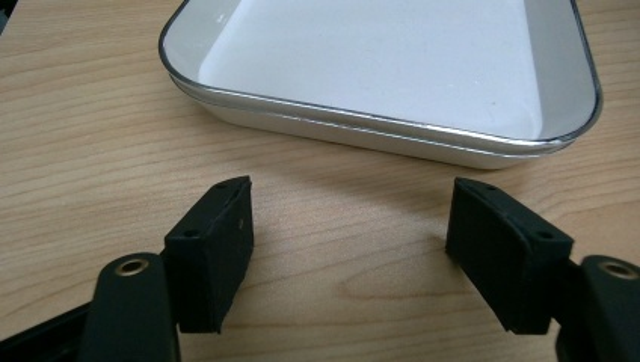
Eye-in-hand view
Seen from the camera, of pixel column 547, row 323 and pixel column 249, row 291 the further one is pixel column 249, row 291.
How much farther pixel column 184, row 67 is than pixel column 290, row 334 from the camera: three centimetres.
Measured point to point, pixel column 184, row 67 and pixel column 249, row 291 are nine centimetres apart.
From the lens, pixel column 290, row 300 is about ten centimetres away.
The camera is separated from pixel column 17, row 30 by seventeen centimetres.
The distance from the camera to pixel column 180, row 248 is six centimetres.
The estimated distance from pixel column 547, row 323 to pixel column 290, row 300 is seven centimetres.
